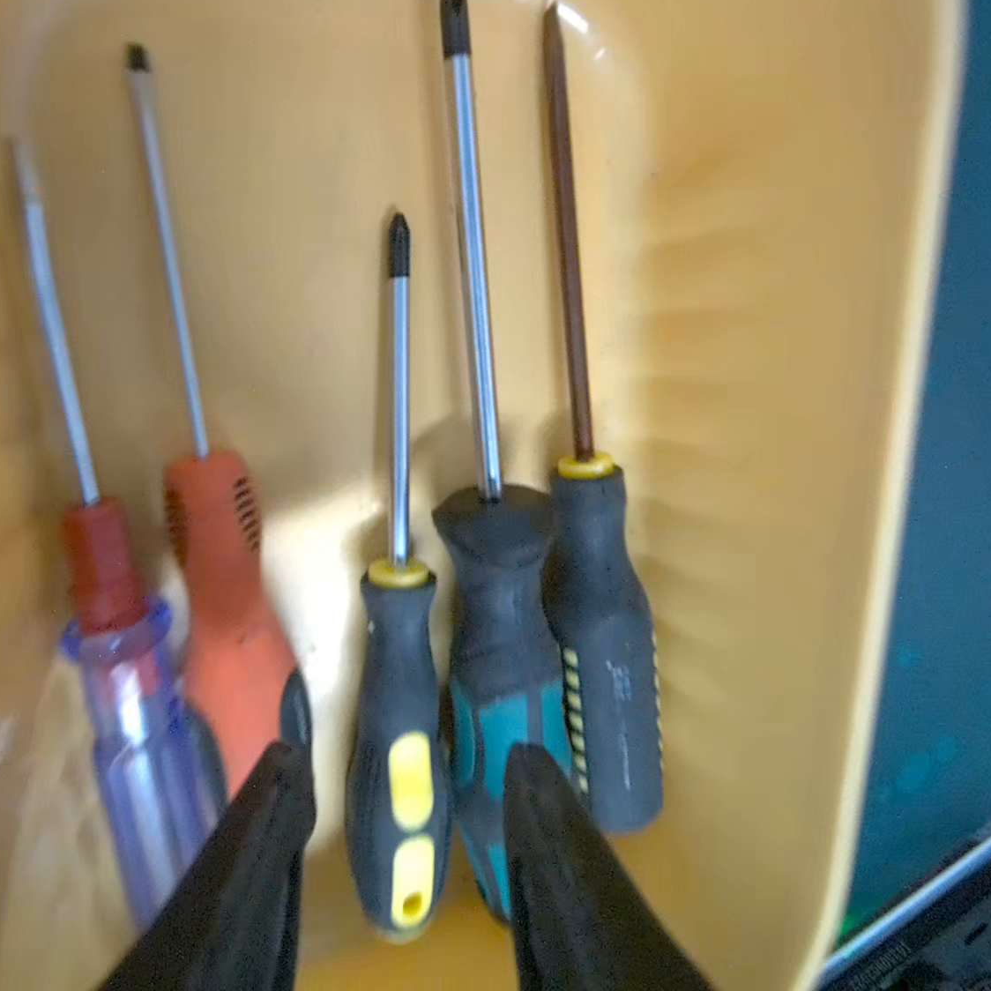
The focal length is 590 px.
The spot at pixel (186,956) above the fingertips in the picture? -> no
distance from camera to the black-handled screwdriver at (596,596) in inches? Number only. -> 5.8
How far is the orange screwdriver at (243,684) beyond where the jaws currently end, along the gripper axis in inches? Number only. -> 1.2
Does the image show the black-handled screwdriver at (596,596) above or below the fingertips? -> above
